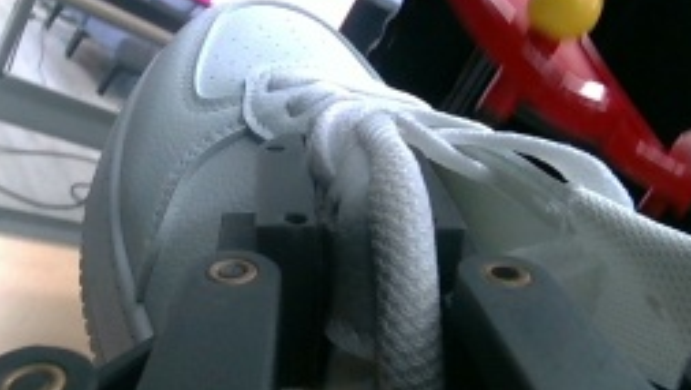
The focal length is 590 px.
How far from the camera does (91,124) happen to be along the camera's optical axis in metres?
1.798

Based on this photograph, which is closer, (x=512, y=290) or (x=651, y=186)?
(x=512, y=290)

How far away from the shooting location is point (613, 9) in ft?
5.064

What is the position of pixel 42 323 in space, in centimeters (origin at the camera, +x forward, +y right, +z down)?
(41.1, -22.0, 9.4)

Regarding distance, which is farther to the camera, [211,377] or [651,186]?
[651,186]

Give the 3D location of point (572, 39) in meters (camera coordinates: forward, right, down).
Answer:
(0.279, 0.102, -0.071)

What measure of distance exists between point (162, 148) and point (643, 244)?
106 mm

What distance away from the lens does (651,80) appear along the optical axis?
1445 mm

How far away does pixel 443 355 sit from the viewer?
0.080 meters

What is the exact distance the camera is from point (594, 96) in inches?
11.68

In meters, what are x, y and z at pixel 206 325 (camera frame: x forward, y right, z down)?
(0.065, -0.016, 0.015)

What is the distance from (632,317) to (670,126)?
147.9cm

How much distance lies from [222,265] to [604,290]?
64 mm

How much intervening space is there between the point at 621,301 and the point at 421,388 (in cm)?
4.1

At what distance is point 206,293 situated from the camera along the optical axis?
70 millimetres

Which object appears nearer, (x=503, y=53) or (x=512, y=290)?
(x=512, y=290)

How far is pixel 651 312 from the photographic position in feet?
0.311

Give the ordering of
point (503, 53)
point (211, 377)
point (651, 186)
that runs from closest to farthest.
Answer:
point (211, 377) → point (503, 53) → point (651, 186)

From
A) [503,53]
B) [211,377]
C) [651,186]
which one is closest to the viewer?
[211,377]

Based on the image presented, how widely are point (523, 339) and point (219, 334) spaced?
0.033m

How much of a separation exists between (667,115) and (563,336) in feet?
4.999

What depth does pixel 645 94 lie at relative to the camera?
144.8 cm

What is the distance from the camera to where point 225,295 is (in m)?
0.070
